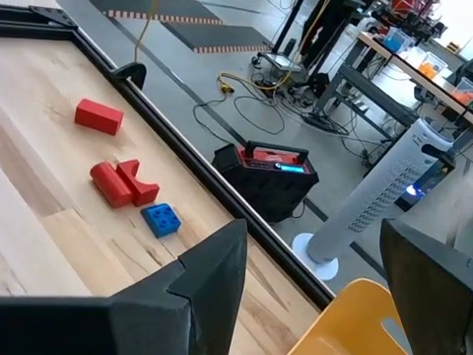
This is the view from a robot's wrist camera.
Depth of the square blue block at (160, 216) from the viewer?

42.4 cm.

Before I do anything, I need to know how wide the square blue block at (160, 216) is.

3.5 cm.

